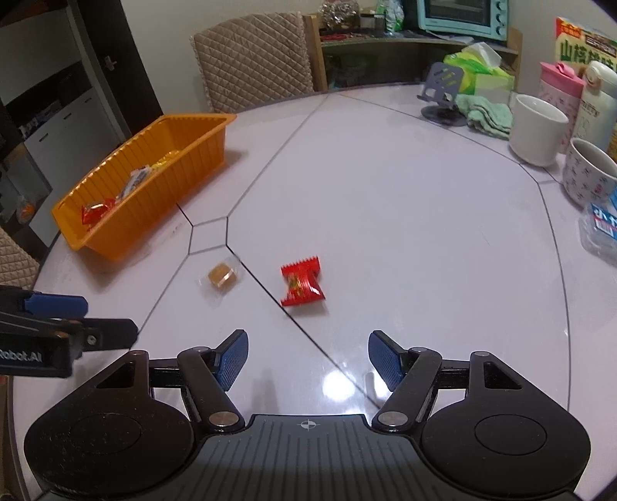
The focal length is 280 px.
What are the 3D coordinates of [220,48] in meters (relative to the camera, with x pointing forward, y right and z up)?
(0.824, -0.329, 0.826)

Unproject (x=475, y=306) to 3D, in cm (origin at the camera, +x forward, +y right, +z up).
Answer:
(20.6, 13.7, -3.2)

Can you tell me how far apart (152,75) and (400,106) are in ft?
4.053

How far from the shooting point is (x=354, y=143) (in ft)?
1.239

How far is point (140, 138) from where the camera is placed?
411mm

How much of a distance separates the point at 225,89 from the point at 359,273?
3.476 feet

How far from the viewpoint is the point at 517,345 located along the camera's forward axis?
0.178 m

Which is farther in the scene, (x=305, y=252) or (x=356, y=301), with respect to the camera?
(x=305, y=252)

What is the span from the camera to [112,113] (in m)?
2.184

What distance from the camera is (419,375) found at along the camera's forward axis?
7.6 cm

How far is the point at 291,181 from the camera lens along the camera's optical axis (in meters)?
0.341

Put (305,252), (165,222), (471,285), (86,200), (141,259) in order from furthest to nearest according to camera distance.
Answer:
(86,200) → (165,222) → (141,259) → (305,252) → (471,285)

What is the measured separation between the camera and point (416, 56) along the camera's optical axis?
1063 mm

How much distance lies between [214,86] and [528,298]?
117.6 centimetres

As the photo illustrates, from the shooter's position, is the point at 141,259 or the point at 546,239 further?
the point at 141,259

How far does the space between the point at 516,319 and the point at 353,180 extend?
0.229m

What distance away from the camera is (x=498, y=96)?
391 millimetres

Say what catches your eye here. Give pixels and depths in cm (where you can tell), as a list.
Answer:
- quilted chair [255, 58]: 87.6 cm
- red-wrapped candy [303, 285]: 22.3 cm
- orange tray [174, 185]: 33.4 cm
- clear-wrapped brown candy [222, 276]
- phone stand [442, 94]: 35.8 cm
